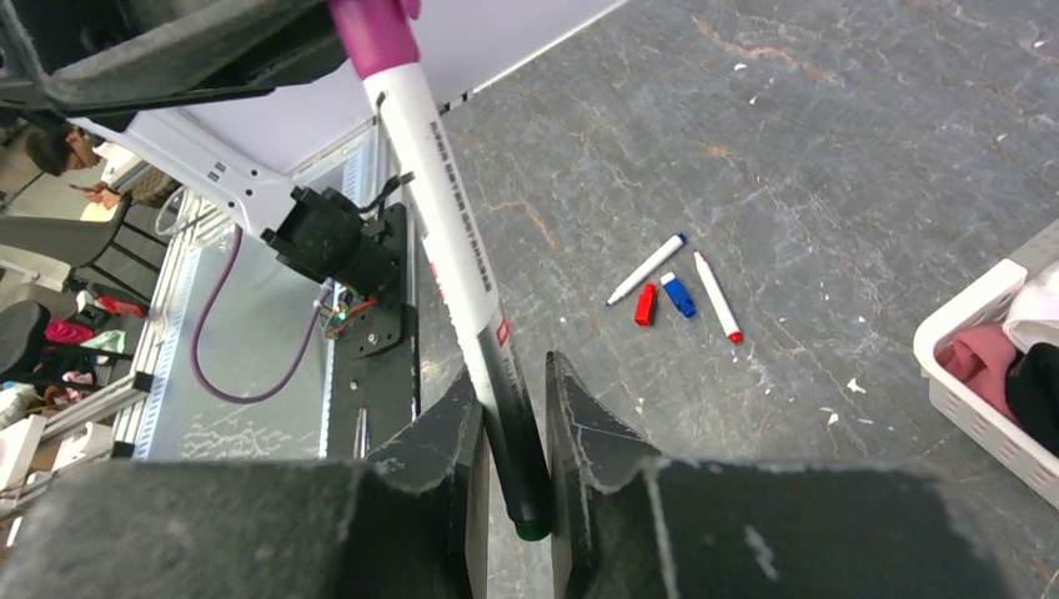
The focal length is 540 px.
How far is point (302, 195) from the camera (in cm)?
50.1
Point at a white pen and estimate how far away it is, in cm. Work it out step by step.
Position in the image: (678, 240)
Opposite edges: (605, 304), (684, 234)
Size in the image = sqrt((684 - 605)^2 + (304 - 234)^2) = 106 px
Physical size: about 8.6 cm
Depth = focal length * physical size / size in the image = 540 * 8.6 / 106 = 43.8 cm
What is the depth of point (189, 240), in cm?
96.8
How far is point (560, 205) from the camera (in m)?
0.539
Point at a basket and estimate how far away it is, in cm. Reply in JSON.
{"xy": [979, 305], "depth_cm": 25.4}
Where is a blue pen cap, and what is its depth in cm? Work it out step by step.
Position in the image: (674, 287)
Opposite edges: (665, 273), (692, 316)
Size in the image = sqrt((692 - 665)^2 + (316 - 273)^2) = 51 px
Physical size: about 4.0 cm
Depth = focal length * physical size / size in the image = 540 * 4.0 / 51 = 42.4 cm
